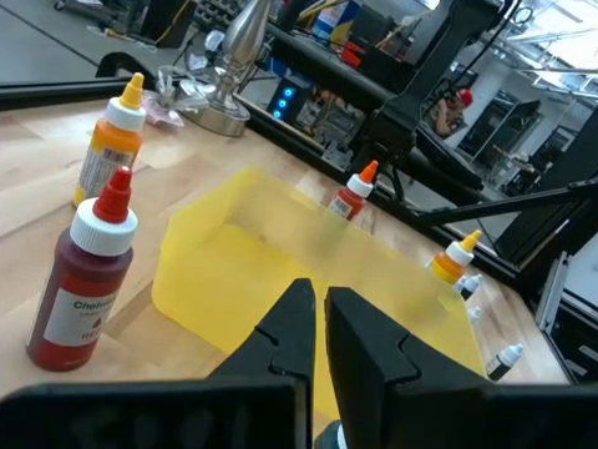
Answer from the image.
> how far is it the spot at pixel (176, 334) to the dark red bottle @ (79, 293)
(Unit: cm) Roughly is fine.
Roughly 11 cm.
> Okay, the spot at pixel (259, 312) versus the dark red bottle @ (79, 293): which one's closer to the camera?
Closer: the dark red bottle @ (79, 293)
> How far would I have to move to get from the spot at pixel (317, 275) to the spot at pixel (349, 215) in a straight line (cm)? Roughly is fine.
Close to 9 cm.
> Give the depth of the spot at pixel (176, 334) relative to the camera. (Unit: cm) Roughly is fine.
29 cm from the camera.
